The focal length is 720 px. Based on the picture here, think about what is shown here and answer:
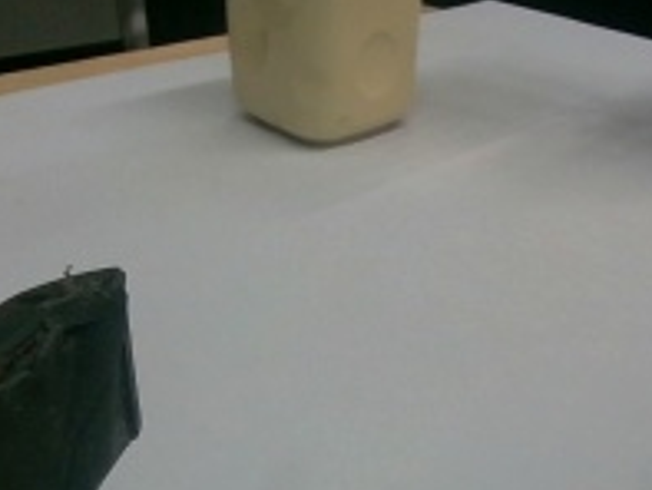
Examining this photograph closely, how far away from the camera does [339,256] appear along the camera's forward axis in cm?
29.4

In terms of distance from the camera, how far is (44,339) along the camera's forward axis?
0.08 meters

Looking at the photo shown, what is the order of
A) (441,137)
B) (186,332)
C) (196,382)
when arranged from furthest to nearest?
(441,137)
(186,332)
(196,382)

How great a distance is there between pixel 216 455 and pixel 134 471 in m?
0.02

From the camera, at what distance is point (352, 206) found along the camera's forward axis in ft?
1.08

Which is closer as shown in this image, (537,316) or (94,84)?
(537,316)

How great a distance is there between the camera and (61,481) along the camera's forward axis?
0.255 feet

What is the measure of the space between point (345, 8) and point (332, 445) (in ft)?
0.73

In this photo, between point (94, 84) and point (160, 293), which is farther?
point (94, 84)

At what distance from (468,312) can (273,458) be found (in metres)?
0.10

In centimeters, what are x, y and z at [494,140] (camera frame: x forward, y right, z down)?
(40.5, 9.7, -5.9)

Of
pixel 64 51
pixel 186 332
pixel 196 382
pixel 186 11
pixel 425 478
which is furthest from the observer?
pixel 186 11

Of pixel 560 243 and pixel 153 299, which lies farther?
pixel 560 243

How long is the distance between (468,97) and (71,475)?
422 millimetres

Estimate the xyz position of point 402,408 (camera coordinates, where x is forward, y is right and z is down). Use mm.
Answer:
(217, 24, 50)

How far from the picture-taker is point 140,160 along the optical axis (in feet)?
1.21

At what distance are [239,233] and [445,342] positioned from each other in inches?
4.17

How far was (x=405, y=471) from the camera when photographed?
0.642ft

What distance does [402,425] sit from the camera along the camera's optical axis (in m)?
0.21

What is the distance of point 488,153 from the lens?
38.6 centimetres

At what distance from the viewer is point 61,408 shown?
0.08m

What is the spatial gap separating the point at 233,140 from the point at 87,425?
32.0 cm

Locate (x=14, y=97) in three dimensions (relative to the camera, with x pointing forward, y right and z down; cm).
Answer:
(43.9, -17.5, -8.3)
